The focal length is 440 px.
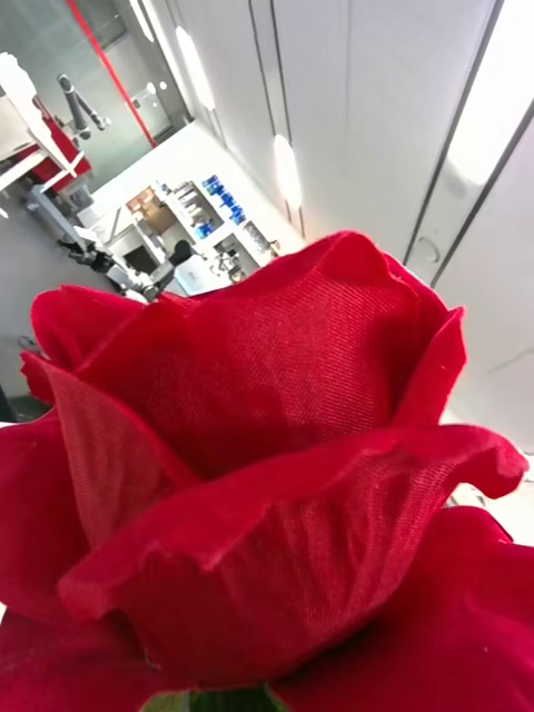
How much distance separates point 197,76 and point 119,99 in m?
1.198

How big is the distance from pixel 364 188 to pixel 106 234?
12.711 ft

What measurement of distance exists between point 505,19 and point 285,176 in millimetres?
3619

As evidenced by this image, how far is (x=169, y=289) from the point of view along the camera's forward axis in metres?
2.188

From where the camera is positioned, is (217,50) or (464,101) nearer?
(464,101)

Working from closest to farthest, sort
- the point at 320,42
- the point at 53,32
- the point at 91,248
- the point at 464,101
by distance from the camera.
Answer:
the point at 91,248 → the point at 464,101 → the point at 320,42 → the point at 53,32

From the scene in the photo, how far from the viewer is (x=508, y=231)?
2668 millimetres

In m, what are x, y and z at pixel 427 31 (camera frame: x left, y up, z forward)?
(-0.875, 1.745, 2.314)

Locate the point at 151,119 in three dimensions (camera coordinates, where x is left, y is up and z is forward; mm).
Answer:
(1656, 3484, 6361)

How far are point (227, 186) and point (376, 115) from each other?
3.554 metres

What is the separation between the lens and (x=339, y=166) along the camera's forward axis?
4088 mm

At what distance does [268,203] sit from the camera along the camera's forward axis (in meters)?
6.313

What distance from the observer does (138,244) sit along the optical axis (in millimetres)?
6245

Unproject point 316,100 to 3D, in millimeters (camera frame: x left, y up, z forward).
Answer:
(-447, 2206, 3730)

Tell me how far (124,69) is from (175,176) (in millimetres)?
1512

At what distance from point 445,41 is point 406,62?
37.2cm

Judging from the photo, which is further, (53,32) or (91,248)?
(53,32)

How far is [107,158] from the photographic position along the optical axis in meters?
6.262

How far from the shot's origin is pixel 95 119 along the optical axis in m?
5.499

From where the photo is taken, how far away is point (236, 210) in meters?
6.212

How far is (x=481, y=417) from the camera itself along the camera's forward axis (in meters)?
4.771

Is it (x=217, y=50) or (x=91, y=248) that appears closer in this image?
(x=91, y=248)

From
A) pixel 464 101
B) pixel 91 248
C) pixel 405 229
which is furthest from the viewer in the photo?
pixel 405 229
